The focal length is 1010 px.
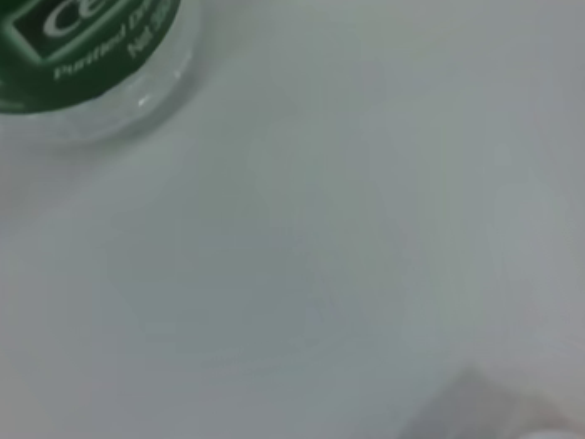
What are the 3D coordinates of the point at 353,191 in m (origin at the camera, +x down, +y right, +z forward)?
(-0.006, 0.013, 0.210)

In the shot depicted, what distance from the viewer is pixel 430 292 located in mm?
203

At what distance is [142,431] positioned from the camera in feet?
0.660

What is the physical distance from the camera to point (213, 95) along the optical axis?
0.717 feet

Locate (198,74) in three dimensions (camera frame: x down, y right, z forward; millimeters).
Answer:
(-32, -21, 220)

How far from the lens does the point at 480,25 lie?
0.217 metres

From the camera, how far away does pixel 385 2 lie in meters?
0.221

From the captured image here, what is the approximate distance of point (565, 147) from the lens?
20.8 centimetres

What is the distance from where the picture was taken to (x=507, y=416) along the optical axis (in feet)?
0.639

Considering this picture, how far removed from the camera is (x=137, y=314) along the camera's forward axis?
0.208 meters

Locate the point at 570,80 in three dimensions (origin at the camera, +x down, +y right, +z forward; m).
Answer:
(-0.029, 0.059, 0.212)

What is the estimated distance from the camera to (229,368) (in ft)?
0.665

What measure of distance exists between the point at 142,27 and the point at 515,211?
8.3 centimetres

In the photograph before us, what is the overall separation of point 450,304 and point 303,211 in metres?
0.036

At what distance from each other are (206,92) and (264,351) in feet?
0.190

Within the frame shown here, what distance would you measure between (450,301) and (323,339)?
0.027m

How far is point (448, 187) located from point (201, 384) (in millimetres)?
64

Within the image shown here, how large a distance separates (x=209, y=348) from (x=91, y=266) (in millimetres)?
31
